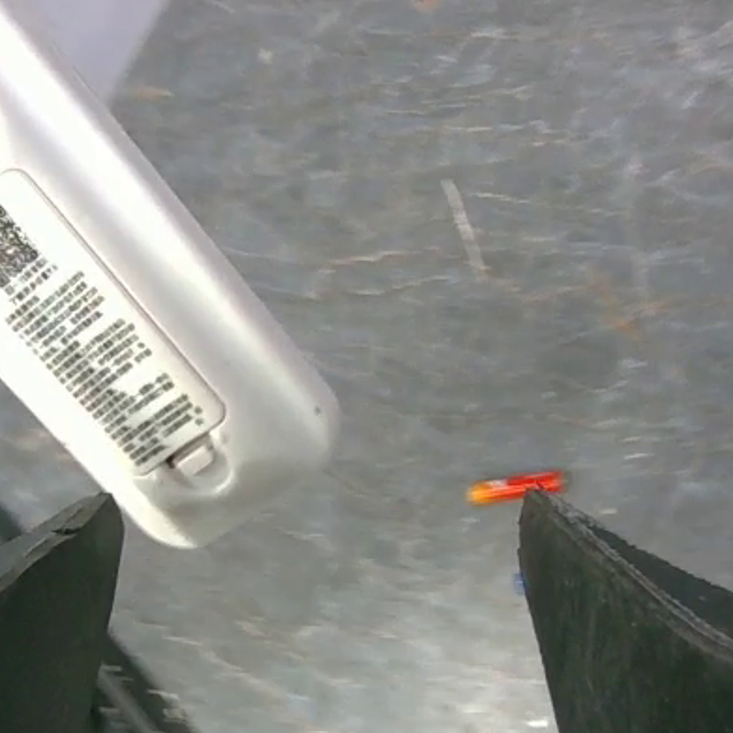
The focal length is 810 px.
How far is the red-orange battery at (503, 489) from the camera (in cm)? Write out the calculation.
Actual size ≈ 4.3 cm
Edge pixels: (470, 495), (562, 479)
Apparent size = √((562 − 470)² + (495 − 479)²) = 93 px
Distance = focal length × actual size ÷ apparent size = 810 × 4.3 ÷ 93 = 37.5 cm
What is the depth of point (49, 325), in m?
0.145
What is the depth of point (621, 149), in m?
0.401
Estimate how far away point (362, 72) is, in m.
0.513
